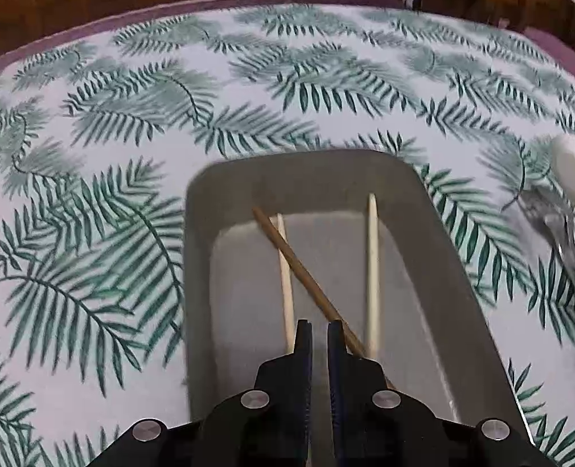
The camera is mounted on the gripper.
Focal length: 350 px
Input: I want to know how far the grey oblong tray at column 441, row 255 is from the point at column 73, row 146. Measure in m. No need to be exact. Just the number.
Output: 0.33
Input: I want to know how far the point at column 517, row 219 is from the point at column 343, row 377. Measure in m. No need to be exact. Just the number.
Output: 0.22
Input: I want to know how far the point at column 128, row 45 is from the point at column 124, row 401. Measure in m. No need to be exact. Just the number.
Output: 0.49
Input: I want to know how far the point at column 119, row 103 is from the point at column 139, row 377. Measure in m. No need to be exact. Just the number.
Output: 0.29
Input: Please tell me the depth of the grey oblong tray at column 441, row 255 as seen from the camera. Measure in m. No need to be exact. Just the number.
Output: 0.16
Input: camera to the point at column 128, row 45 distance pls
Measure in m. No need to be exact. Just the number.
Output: 0.44
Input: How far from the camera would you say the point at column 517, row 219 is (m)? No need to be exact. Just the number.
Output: 0.23
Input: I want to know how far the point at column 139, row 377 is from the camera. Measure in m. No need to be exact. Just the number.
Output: 0.17
